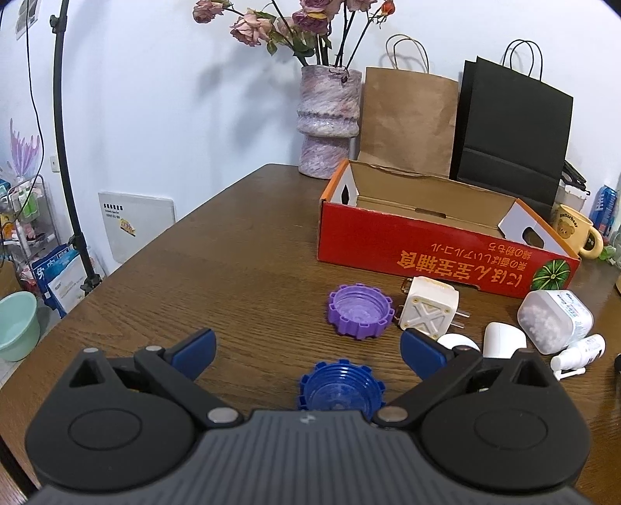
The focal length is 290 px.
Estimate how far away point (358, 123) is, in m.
0.59
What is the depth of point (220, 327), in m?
0.23
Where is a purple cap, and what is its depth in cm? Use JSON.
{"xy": [361, 312], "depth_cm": 23.2}
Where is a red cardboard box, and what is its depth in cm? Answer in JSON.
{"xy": [393, 222], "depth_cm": 27.3}
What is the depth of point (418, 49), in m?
0.49
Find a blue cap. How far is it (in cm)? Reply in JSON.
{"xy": [335, 386], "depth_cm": 16.6}
